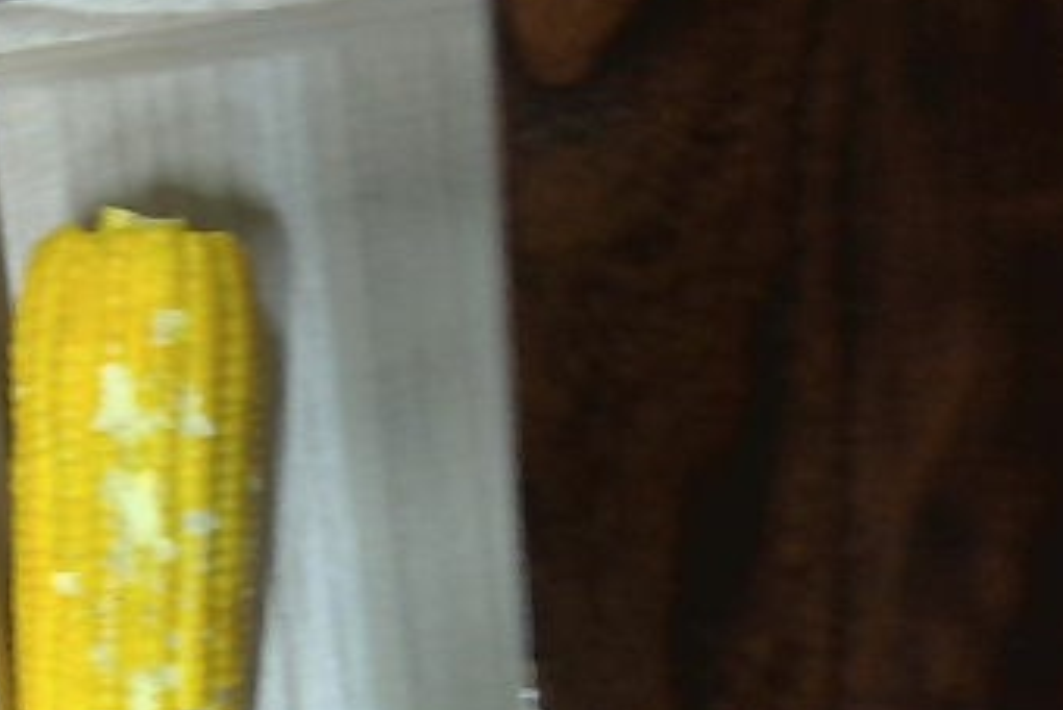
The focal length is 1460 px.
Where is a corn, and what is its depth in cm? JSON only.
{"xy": [136, 380], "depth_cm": 30.4}
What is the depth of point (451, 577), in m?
0.362
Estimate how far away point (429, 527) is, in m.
0.360
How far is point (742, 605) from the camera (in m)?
0.242
